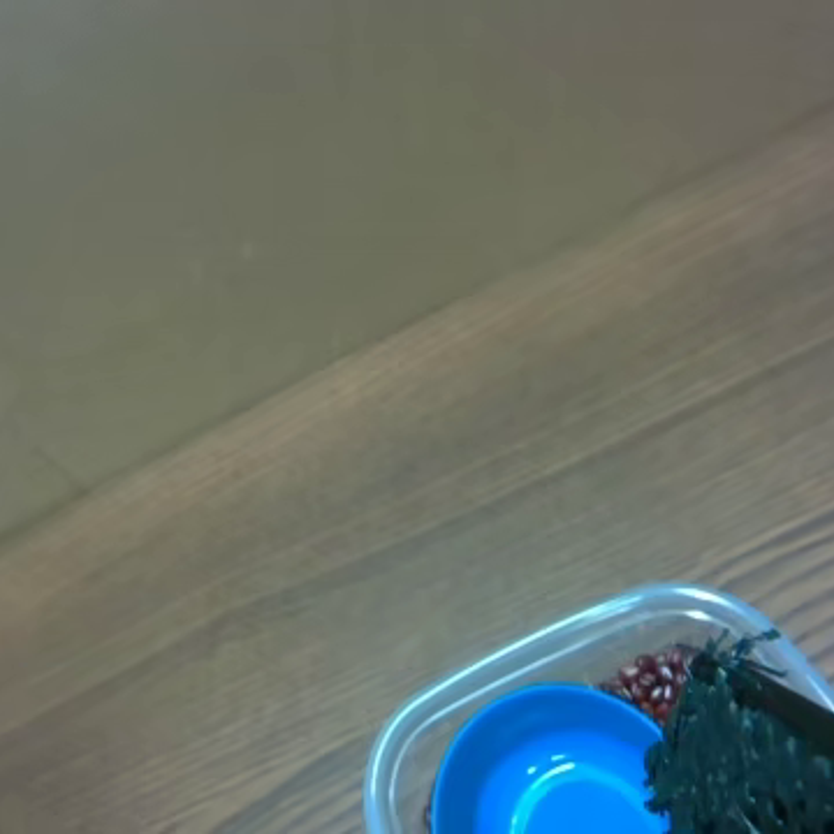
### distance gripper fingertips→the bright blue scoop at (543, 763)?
9 in.

